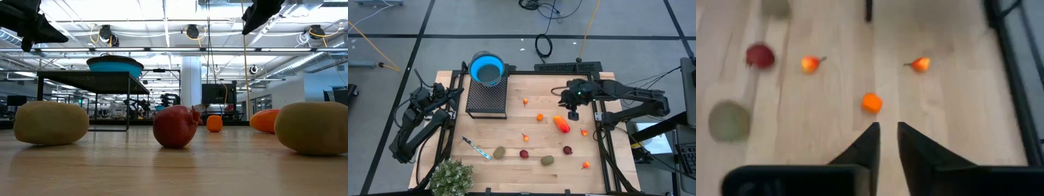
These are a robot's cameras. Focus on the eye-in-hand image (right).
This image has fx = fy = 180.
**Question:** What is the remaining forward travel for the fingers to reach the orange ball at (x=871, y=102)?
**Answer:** Estimated 20.2 cm.

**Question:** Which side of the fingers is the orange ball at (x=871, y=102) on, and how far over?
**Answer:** It comes to 1.0 cm left.

